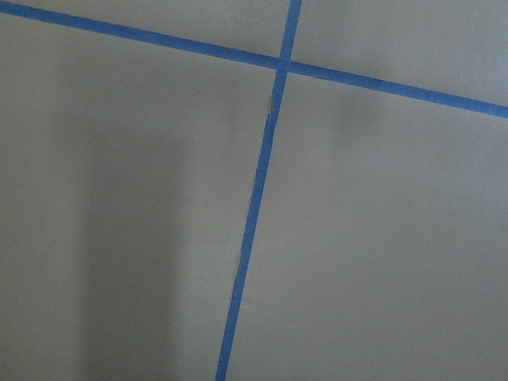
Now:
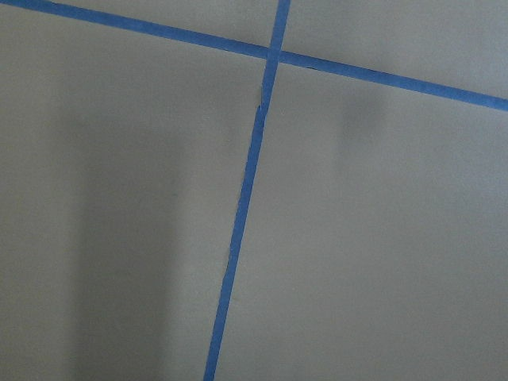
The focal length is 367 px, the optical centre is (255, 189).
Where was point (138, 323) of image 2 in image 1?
[152, 324]
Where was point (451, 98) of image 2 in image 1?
[454, 106]
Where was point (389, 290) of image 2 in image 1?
[394, 292]
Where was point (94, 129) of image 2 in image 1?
[110, 137]
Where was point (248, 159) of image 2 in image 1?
[258, 166]
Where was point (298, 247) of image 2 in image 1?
[307, 250]
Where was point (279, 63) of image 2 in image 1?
[289, 74]
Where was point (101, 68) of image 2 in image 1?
[117, 78]
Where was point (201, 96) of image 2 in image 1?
[213, 105]
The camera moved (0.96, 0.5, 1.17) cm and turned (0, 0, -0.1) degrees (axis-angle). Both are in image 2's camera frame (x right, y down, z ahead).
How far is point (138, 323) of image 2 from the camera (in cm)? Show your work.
In image 1: (152, 324)
Lens distortion: small
With the camera's turn undone = (152, 324) rotated by (0, 0, 0.1) degrees = (152, 324)
Shift in x = 152 − 138 = 14 px
Pixels from centre = 152 − 255 = -103 px
Depth = (focal length × move right − pixels from centre × move ahead) ÷ shift = (367 × 0.96 − (-103) × 1.17) ÷ 14 = (352.32 − (-120.51)) ÷ 14 = 472.83 ÷ 14 = 33.8 cm
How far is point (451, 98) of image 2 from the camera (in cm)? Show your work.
In image 1: (454, 106)
Lens distortion: small
With the camera's turn undone = (454, 106) rotated by (0, 0, 0.1) degrees = (454, 106)
Shift in y = 106 − 98 = 8 px, too small to triangulate
Depth ≈ 32.9 cm
